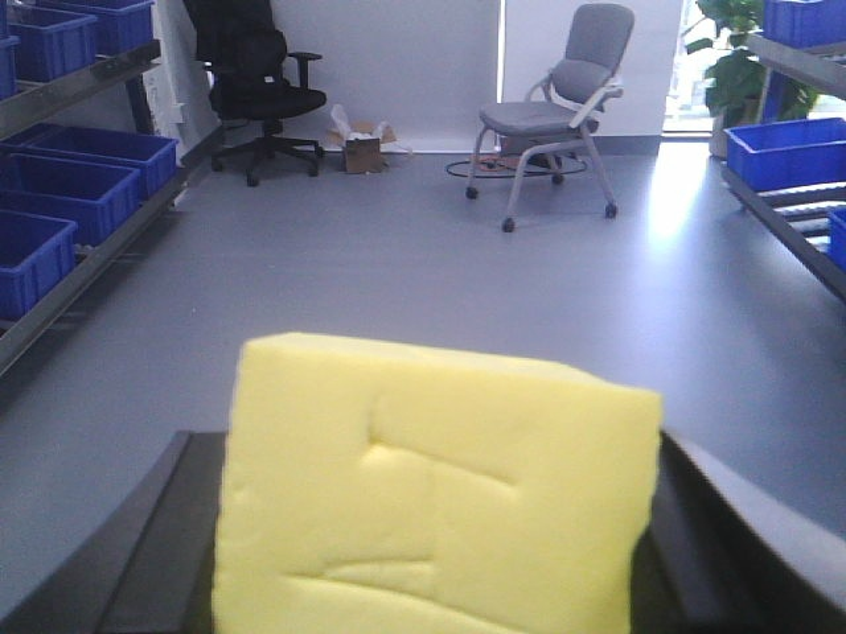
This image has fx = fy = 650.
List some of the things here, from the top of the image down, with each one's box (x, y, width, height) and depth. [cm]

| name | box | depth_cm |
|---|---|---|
| blue plastic bin | [38, 0, 115, 55] | 248.2 |
| green potted plant | [682, 0, 136, 156] | 329.4 |
| gray office chair | [465, 4, 169, 228] | 284.1 |
| blue plastic bin | [8, 5, 88, 77] | 201.0 |
| black office chair | [209, 29, 118, 157] | 331.9 |
| metal shelf rack | [722, 34, 124, 267] | 231.6 |
| metal shelf rack | [0, 41, 185, 334] | 193.1 |
| blue plastic bin | [726, 118, 120, 74] | 244.3 |
| cardboard box | [329, 122, 68, 52] | 351.8 |
| blue plastic bin | [4, 124, 173, 75] | 277.9 |
| blue plastic bin | [0, 153, 139, 93] | 248.8 |
| blue plastic bin | [0, 210, 77, 110] | 186.5 |

